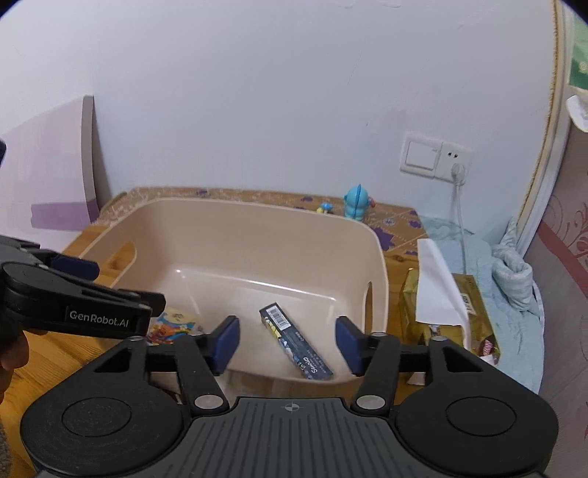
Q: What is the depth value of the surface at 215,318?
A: Roughly 324 mm from the viewpoint.
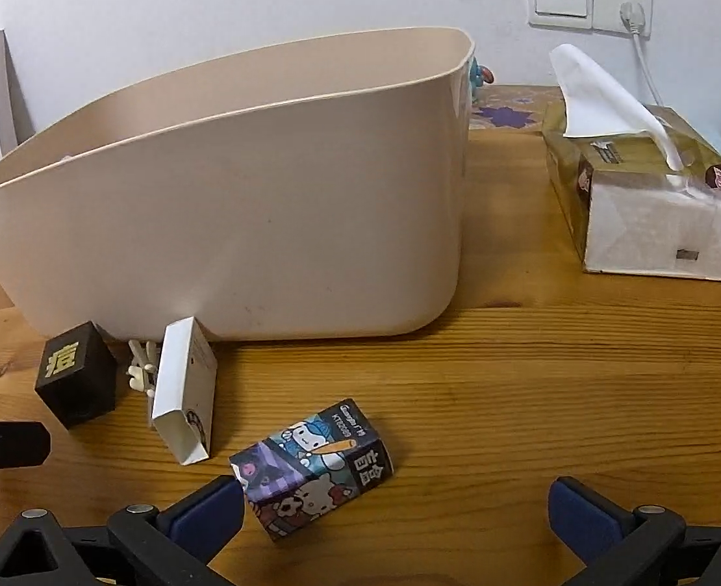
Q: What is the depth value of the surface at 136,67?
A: Roughly 613 mm from the viewpoint.
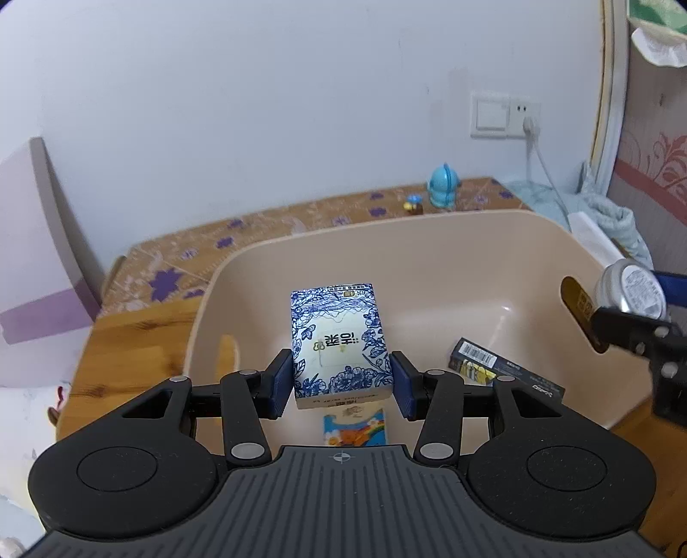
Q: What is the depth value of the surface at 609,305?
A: Roughly 118 mm from the viewpoint.
